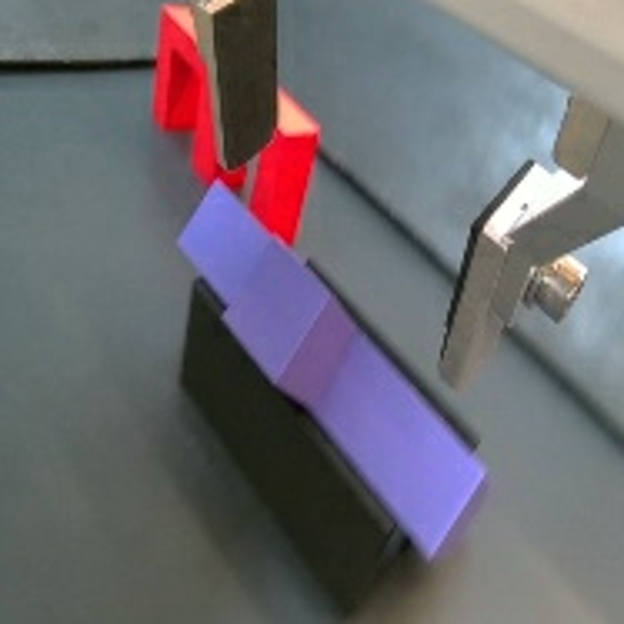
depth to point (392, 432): 8in.
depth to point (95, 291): 11in.
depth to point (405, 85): 18in.
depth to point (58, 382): 10in.
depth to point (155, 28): 19in.
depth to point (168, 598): 8in.
